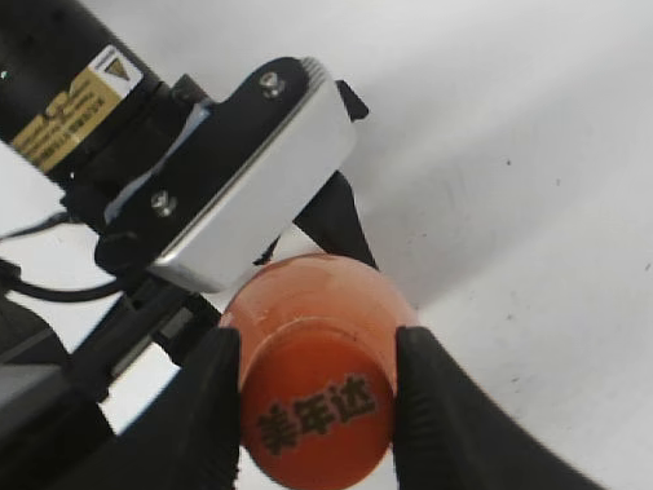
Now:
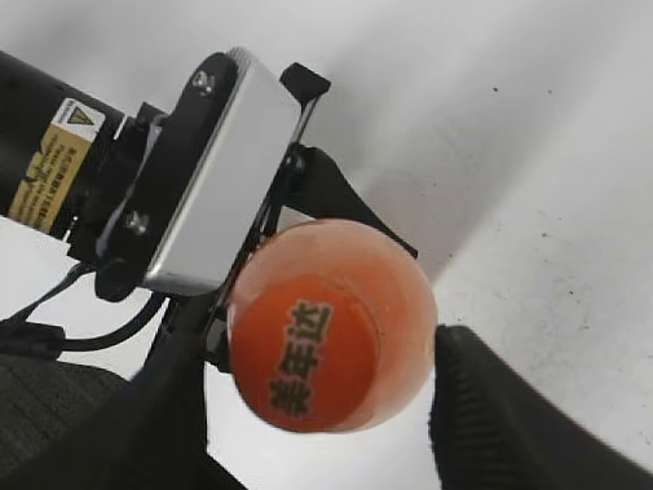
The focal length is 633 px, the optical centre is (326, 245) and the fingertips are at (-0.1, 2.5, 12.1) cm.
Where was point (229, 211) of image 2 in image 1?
[258, 221]
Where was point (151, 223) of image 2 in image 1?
[178, 208]
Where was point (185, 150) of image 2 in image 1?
[234, 146]
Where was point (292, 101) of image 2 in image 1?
[351, 130]
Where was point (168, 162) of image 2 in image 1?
[213, 152]
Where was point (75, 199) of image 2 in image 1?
[87, 151]
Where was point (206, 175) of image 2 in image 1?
[249, 178]
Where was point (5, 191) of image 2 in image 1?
[15, 119]
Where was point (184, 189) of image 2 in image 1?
[222, 185]
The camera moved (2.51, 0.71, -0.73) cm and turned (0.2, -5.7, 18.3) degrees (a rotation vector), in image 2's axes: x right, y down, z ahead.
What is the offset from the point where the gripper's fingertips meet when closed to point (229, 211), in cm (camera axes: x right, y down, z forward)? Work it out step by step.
Same point in image 1: (258, 221)
Lens distortion: small
With the camera's turn undone = (258, 221) rotated by (-0.2, 5.7, -18.3) degrees = (316, 236)
Shift in x = 316 − 229 = 87 px
Pixels from centre = 316 − 326 = -10 px
Depth = (focal length × move right − pixels from centre × move ahead) ÷ shift = (633 × 2.51 − (-10) × (-0.73)) ÷ 87 = (1588.83 − 7.3) ÷ 87 = 1581.53 ÷ 87 = 18.2 cm
Right of the camera = (x − centre x) × depth ÷ focal length = (229 − 326) × 18.2 ÷ 633 = -2.8 cm
Down from the camera = (y − centre y) × depth ÷ focal length = (211 − 245) × 18.2 ÷ 633 = -1.0 cm
Offset = (right, down, depth) − fingertips = (-2.8, -1.0, 18.2) − (-0.1, 2.5, 12.1) = (-2.7, -3.5, 6.1) cm
Would the fingertips close on that exact spot? no
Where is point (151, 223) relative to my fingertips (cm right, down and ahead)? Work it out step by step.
Same point in image 1: (178, 208)
Lens distortion: small
With the camera's turn undone = (178, 208) rotated by (-0.2, 5.7, -18.3) degrees = (238, 248)
Shift in x = 238 − 151 = 87 px
Pixels from centre = 238 − 326 = -88 px
Depth = (focal length × move right − pixels from centre × move ahead) ÷ shift = (633 × 2.51 − (-88) × (-0.73)) ÷ 87 = (1588.83 − 64.24) ÷ 87 = 1524.59 ÷ 87 = 17.5 cm
Right of the camera = (x − centre x) × depth ÷ focal length = (151 − 326) × 17.5 ÷ 633 = -4.8 cm
Down from the camera = (y − centre y) × depth ÷ focal length = (223 − 245) × 17.5 ÷ 633 = -0.6 cm
Offset = (right, down, depth) − fingertips = (-4.8, -0.6, 17.5) − (-0.1, 2.5, 12.1) = (-4.7, -3.1, 5.4) cm
Would the fingertips close on that exact spot? no
